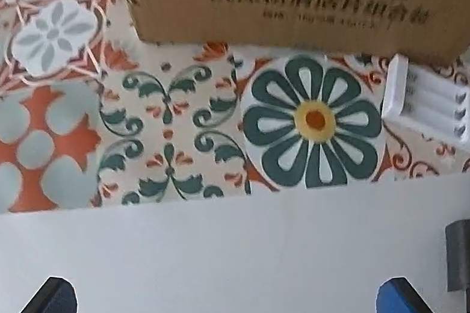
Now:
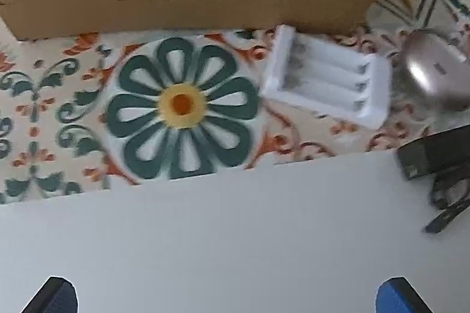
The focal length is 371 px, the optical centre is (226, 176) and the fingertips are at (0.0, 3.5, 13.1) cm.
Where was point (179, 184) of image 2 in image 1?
[316, 193]
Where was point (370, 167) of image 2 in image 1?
[465, 185]
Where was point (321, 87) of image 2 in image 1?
[428, 113]
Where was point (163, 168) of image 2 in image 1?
[301, 178]
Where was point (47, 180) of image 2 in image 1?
[187, 182]
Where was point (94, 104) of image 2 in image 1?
[231, 112]
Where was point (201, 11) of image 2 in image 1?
[330, 35]
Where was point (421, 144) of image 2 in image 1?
out of view
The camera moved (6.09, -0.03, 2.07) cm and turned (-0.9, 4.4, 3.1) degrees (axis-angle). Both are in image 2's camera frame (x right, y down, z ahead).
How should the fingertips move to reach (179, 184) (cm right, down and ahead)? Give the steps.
Match in image 1: (316, 193)
Lens distortion: small
Corrected for the turn = (316, 193) rotated by (0.9, -4.4, -3.1) degrees = (287, 183)
Disparity in x = 287 − 179 = 108 px
Pixels from centre = 287 − 226 = 61 px
Depth = (focal length × move right − pixels from centre × move ahead) ÷ disparity = (371 × 6.09 − 61 × 2.07) ÷ 108 = (2259.39 − 126.27) ÷ 108 = 2133.12 ÷ 108 = 19.8 cm
Right of the camera = (x − centre x) × depth ÷ focal length = (179 − 226) × 19.8 ÷ 371 = -2.5 cm
Down from the camera = (y − centre y) × depth ÷ focal length = (184 − 176) × 19.8 ÷ 371 = 0.4 cm
From the fingertips = (right, down, depth) − fingertips = (-2.5, 0.4, 19.8) − (0.0, 3.5, 13.1) = (-2.5, -3.1, 6.7) cm
Is that point where the fingertips would close? no
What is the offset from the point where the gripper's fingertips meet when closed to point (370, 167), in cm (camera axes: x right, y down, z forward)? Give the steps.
Match in image 1: (465, 185)
Lens distortion: too large to triangulate
Depth ≈ 20.3 cm
Right of the camera ≈ 8.3 cm
Down from the camera ≈ -0.5 cm
From the fingertips = (right, down, depth) − fingertips = (8.3, -0.5, 20.3) − (0.0, 3.5, 13.1) = (8.3, -4.0, 7.2) cm
Is that point where the fingertips would close? no
